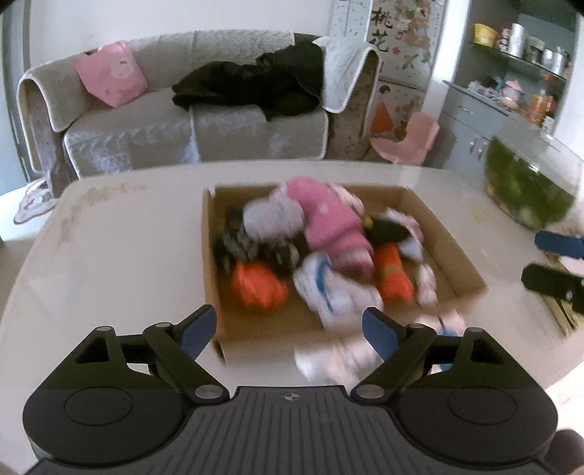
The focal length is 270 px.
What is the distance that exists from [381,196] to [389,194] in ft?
0.05

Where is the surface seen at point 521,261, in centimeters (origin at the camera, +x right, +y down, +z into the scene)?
(47.4, 2.6, 41.3)

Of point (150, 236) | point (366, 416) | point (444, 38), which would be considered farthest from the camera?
point (444, 38)

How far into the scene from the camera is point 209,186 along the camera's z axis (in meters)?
0.44

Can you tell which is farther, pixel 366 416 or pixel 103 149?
pixel 103 149

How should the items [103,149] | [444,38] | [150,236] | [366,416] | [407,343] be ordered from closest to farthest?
[366,416] → [407,343] → [150,236] → [103,149] → [444,38]

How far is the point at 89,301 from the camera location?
0.25 m

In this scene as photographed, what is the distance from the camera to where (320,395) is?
0.06m

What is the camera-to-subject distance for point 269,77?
0.99 meters

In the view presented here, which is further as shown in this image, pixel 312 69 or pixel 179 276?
pixel 312 69

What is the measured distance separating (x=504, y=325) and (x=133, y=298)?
49.3 centimetres

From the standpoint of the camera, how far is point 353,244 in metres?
0.30

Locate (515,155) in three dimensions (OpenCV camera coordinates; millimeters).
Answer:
(543, -227, 466)

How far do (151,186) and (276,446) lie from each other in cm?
47.6

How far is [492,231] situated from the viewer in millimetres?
470

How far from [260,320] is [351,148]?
1.19m

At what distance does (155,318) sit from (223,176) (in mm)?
293

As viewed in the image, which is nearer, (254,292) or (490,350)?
(490,350)

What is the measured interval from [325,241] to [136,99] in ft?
4.35

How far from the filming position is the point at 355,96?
1053 mm

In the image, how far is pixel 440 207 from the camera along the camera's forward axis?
496 mm

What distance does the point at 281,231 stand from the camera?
298mm

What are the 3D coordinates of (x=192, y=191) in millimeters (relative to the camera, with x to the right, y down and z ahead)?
(-164, -95, 428)
